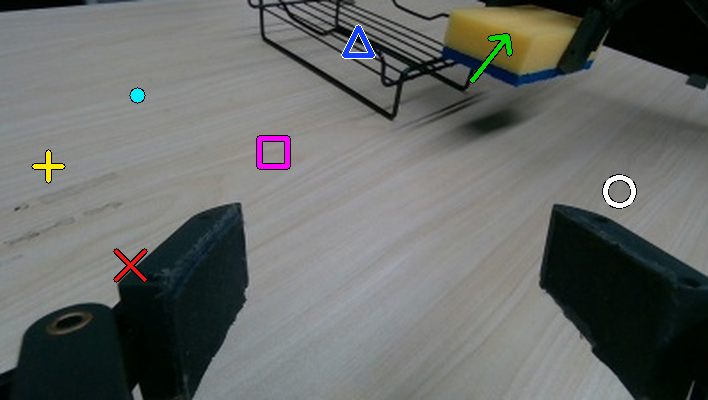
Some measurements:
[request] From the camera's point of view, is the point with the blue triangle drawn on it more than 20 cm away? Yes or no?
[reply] Yes
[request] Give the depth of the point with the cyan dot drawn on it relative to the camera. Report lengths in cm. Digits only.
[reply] 30.8
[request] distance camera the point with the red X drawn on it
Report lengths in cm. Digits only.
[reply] 19.2
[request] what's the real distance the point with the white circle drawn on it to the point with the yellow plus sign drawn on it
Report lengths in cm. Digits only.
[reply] 39.0
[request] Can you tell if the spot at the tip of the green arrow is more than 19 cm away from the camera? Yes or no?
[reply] Yes
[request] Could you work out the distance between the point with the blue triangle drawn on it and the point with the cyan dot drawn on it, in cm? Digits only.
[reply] 23.3
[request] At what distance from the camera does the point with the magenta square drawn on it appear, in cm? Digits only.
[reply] 27.3
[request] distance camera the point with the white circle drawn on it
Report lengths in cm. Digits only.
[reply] 28.6
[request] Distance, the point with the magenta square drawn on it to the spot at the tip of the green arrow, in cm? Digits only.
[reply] 17.2
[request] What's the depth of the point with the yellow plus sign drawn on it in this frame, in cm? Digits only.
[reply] 23.7
